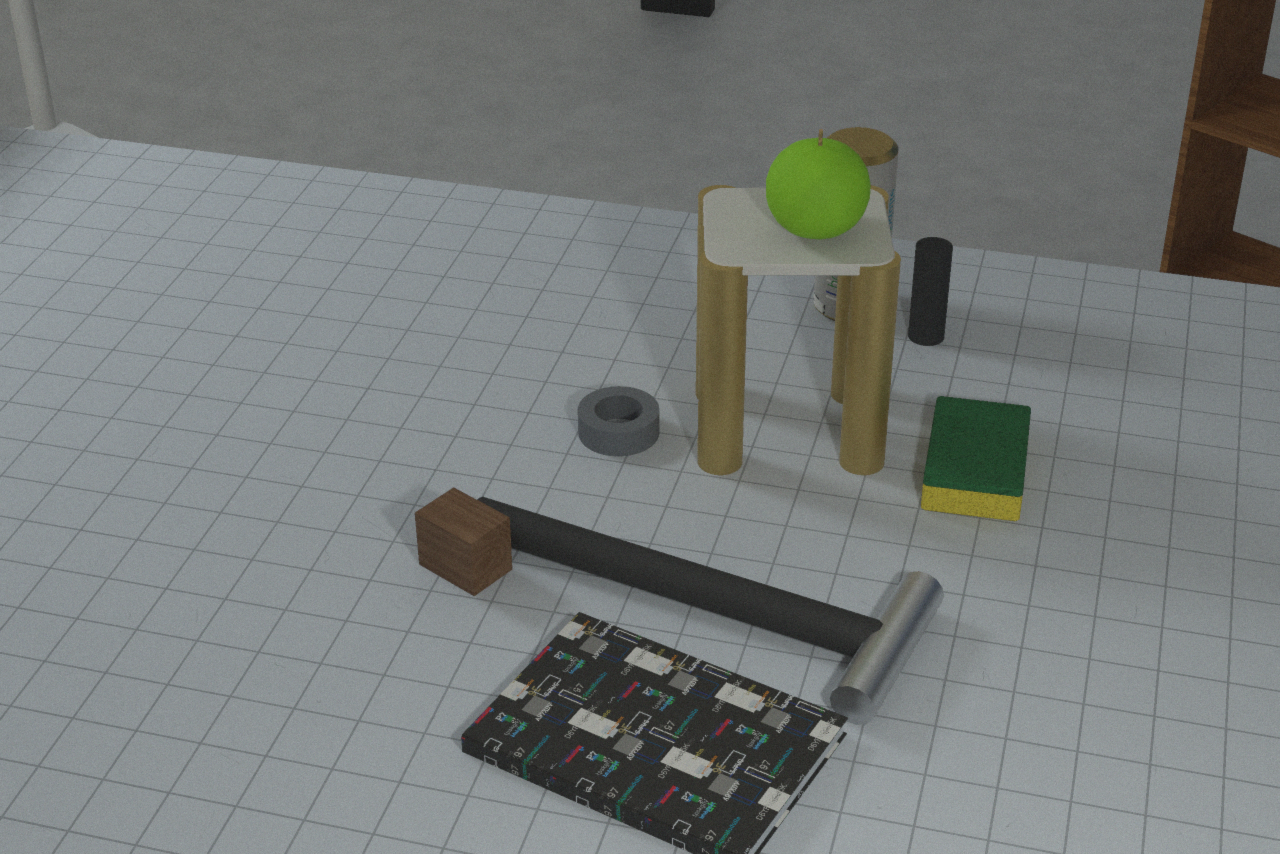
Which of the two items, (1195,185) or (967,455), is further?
(1195,185)

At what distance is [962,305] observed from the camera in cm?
146.3

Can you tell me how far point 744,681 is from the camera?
3.663 ft

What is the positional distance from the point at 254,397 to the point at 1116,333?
0.608 meters

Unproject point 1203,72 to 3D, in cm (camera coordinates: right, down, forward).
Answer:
(67.4, -42.4, 240.1)

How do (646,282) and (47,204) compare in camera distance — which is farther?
(47,204)

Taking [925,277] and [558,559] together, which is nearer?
[558,559]

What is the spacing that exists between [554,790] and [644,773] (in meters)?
0.049

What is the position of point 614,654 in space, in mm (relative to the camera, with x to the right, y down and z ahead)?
(-14, 129, 1135)

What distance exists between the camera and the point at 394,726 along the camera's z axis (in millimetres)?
1107

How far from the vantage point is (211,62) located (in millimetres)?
3672

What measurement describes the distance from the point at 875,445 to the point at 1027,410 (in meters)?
0.108

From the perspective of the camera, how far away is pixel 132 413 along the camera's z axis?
4.449ft

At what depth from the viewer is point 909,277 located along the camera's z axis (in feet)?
4.908

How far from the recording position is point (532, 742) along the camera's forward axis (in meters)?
1.078

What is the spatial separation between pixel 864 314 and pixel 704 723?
28.6 centimetres

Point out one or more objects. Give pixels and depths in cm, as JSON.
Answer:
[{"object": "block", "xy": [463, 541], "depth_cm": 117.8}, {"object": "cylinder", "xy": [930, 291], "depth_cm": 139.3}]

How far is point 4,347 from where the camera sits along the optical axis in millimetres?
1424
